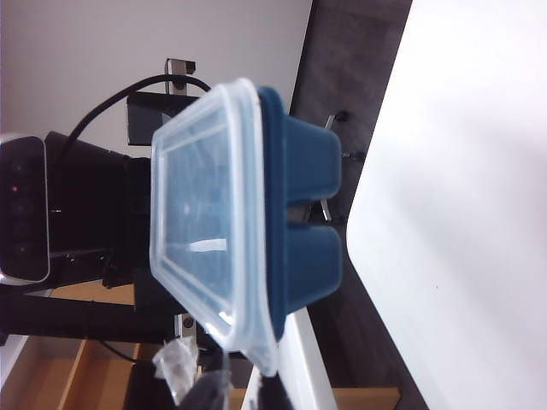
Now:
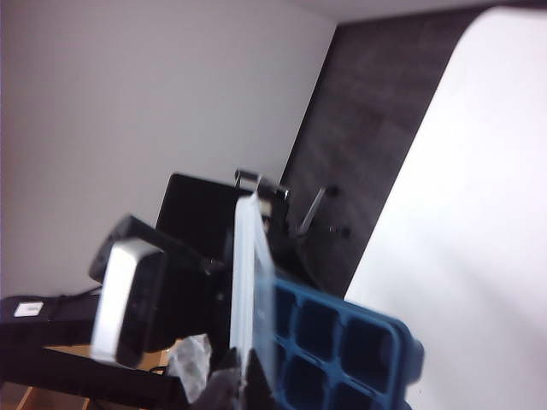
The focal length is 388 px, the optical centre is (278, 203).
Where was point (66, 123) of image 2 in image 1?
[60, 86]
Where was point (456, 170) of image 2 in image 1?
[461, 26]
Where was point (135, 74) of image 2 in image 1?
[118, 22]
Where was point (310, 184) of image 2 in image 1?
[319, 114]
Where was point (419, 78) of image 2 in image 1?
out of view
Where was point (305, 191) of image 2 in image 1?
[315, 122]
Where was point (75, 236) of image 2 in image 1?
hidden
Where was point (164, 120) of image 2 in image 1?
[157, 67]
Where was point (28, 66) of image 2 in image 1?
[10, 31]
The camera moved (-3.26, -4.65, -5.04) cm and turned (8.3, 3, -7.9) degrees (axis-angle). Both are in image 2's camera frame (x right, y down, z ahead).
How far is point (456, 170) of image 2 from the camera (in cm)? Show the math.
Match in image 1: (461, 26)
Lens distortion: small
With the camera's turn undone = (461, 26) rotated by (-8.3, -3, 7.9) degrees = (446, 116)
Shift in y = 116 - 170 = -54 px
Pixels from centre = 116 - 203 = -87 px
Depth = (focal length * move down - pixels from centre * move ahead) / shift = (388 * (-4.65) - (-87) * (-5.04)) / (-54) = (-1804.2 - 438.48) / (-54) = -2242.68 / (-54) = 41.5 cm
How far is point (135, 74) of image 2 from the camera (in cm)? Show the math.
Match in image 1: (118, 22)
Lens distortion: small
With the camera's turn undone = (118, 22) rotated by (-8.3, -3, 7.9) degrees = (126, 63)
Shift in y = 63 - 74 = -11 px
Pixels from centre = 63 - 203 = -140 px
Depth = (focal length * move down - pixels from centre * move ahead) / shift = (388 * (-4.65) - (-140) * (-5.04)) / (-11) = (-1804.2 - 705.6) / (-11) = -2509.8 / (-11) = 228.2 cm
